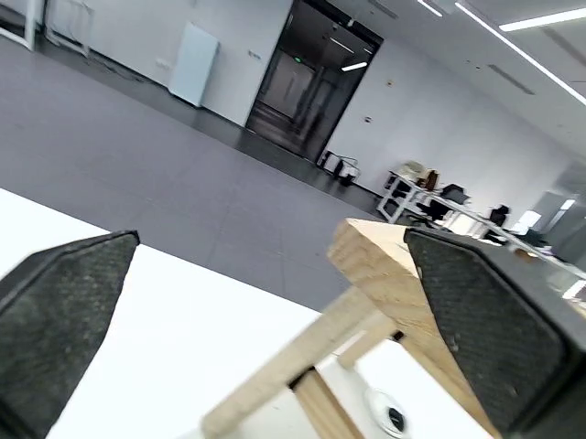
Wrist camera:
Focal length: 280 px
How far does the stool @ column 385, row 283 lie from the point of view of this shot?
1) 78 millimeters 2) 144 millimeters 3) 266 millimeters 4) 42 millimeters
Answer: 2) 144 millimeters
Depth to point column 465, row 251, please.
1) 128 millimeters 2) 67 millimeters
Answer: 2) 67 millimeters
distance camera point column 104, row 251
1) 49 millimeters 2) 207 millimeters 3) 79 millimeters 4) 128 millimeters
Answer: 3) 79 millimeters
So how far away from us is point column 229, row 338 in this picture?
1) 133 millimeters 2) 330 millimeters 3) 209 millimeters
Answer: 2) 330 millimeters
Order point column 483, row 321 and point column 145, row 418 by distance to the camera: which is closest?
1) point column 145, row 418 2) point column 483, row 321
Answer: 2) point column 483, row 321
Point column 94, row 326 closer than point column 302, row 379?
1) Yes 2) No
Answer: 1) Yes
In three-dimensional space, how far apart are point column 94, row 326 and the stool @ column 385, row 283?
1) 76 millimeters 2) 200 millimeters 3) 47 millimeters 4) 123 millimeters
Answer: 4) 123 millimeters
